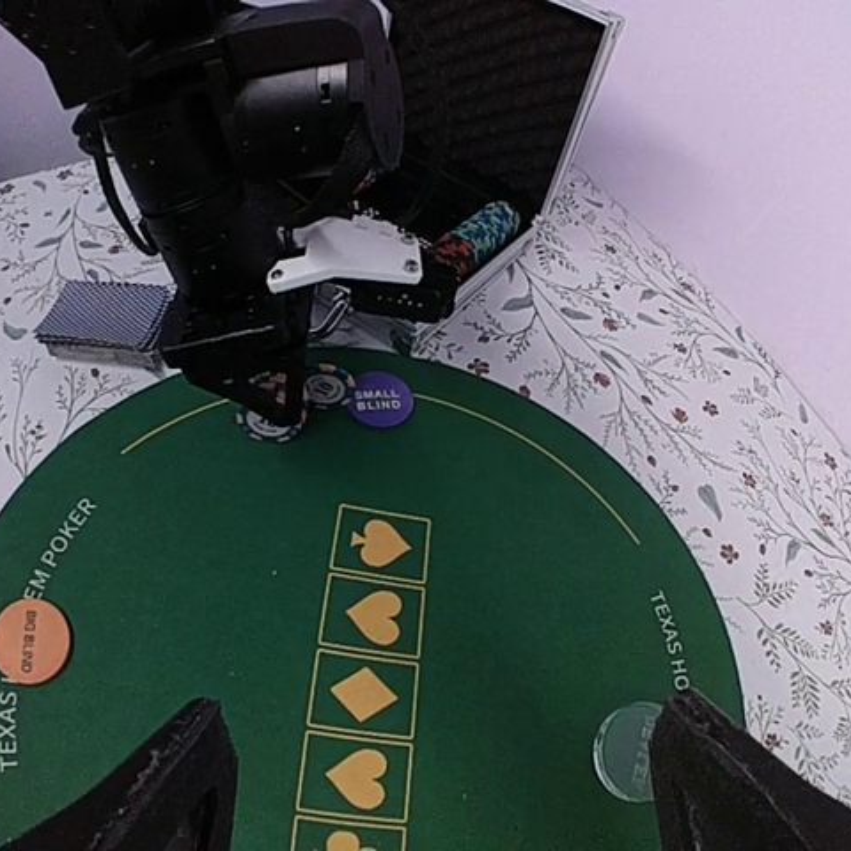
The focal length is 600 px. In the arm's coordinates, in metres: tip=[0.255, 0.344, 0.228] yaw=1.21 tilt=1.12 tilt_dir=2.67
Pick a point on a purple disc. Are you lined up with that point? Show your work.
Purple disc: pixel (383, 403)
Spot straight below the gripper: (347, 794)
Offset right in the image ≈ 0.010 m
Offset up in the image ≈ 0.245 m
Image right, in the arm's axes = (cos(yaw), sin(yaw)) = (cos(1.21), sin(1.21)) = (0.353, 0.936)
Image up, in the arm's axes = (-sin(yaw), cos(yaw)) = (-0.936, 0.353)
Move = offset right × image right + offset up × image up = 0.010 × (0.353, 0.936) + 0.245 × (-0.936, 0.353) = (-0.226, 0.096) m
New position = tip + move = (0.255, 0.344) + (-0.226, 0.096) = (0.029, 0.440) m
Length of the move = √((-0.226)² + 0.096²) = 0.246 m
Lined up (within 0.02 m)? 0.246 ≥ 0.02, so no
